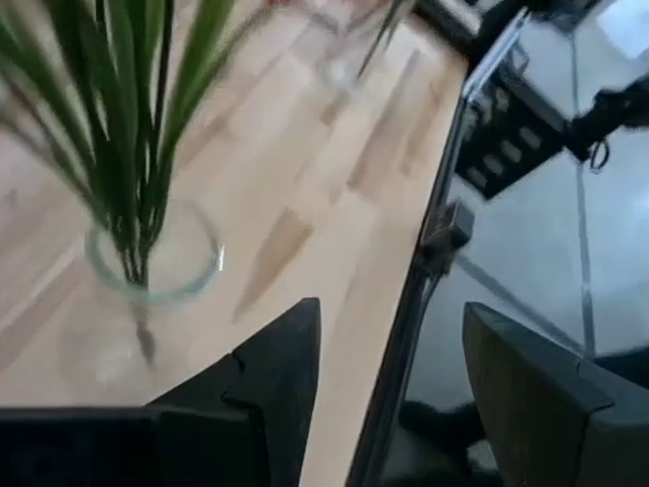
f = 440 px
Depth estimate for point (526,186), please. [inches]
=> 97.0 inches
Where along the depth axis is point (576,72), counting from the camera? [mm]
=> 3845 millimetres
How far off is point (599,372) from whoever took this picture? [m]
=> 0.066 metres
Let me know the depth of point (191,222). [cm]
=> 33.3 centimetres
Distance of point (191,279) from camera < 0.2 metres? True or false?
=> false
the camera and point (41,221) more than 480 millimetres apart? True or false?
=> false
